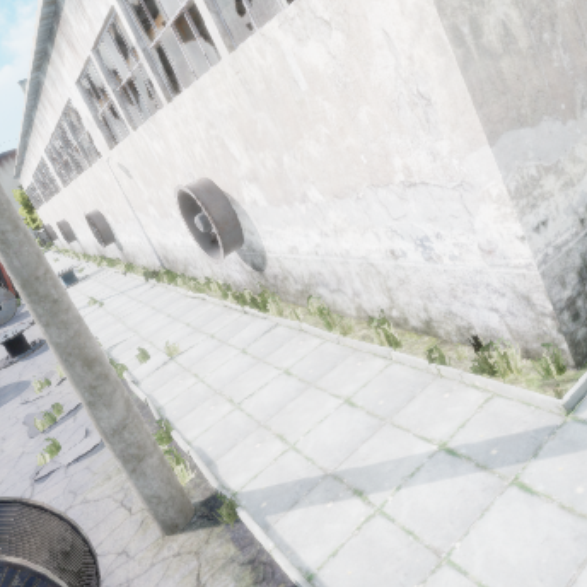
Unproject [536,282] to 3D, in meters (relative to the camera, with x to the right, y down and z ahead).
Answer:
(2.79, -0.16, 6.19)

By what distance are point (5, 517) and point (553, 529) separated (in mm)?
4992

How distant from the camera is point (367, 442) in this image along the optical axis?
721 cm

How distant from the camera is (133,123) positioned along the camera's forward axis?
53.2 ft

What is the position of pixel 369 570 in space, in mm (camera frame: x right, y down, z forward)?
(726, 2522, 5569)

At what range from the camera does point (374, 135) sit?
23.1 ft

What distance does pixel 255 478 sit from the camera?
769cm

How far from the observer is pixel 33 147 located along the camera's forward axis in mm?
38551

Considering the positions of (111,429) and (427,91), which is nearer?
(427,91)

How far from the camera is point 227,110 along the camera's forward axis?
10207mm

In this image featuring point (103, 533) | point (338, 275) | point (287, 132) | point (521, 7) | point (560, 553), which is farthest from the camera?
point (338, 275)

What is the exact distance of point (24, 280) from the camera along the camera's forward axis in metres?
6.39

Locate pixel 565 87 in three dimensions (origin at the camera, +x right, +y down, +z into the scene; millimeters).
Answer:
(3263, -2463, 6086)

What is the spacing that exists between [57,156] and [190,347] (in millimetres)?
23391

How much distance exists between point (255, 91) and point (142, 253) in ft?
56.7

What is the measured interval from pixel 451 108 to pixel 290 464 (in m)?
4.93

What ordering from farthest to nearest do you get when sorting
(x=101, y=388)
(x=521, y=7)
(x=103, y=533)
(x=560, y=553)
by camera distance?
(x=103, y=533), (x=101, y=388), (x=521, y=7), (x=560, y=553)

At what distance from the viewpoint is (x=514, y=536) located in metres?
5.12

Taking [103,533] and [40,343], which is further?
[40,343]

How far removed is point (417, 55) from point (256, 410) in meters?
6.06

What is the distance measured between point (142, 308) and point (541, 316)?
15382 millimetres

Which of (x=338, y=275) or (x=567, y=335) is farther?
(x=338, y=275)

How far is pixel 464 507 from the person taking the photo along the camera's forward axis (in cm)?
564
